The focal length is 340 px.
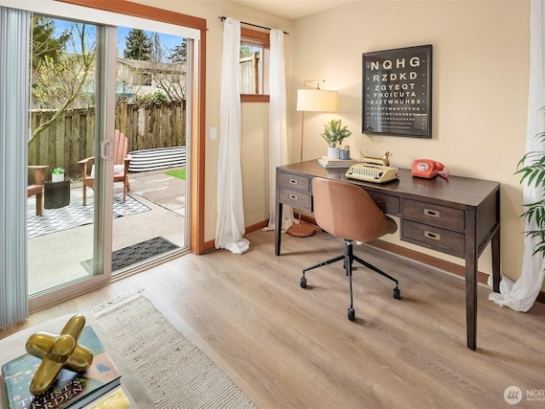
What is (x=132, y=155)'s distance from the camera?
4.91 m

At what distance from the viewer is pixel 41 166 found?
2.38m

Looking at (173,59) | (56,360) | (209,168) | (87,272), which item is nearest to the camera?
(56,360)

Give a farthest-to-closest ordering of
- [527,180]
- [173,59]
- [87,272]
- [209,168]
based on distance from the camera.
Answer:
[173,59], [209,168], [87,272], [527,180]

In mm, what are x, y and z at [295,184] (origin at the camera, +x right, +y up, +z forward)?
(207, 179, 2984)

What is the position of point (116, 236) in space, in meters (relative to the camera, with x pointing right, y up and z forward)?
(-1.68, -0.34, 3.70)

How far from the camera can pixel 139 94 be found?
434 cm

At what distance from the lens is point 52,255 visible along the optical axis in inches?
101

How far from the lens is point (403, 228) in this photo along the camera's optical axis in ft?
7.32

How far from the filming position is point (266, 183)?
157 inches

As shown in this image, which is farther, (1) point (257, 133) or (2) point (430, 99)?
(1) point (257, 133)

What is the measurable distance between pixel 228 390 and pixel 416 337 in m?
1.17

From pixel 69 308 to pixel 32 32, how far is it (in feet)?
6.03

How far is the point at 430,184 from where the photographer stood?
2.43 meters

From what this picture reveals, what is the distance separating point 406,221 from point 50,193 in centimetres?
250

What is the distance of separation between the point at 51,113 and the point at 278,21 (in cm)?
253

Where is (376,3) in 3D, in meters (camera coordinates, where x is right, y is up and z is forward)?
(0.97, 1.86, 3.08)

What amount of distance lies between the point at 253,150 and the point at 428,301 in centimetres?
231

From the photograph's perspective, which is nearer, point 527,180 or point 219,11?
point 527,180

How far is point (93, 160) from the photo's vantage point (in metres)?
2.59

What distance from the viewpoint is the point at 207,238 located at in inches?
133

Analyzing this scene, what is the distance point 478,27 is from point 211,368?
2964 mm

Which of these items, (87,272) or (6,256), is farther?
(87,272)
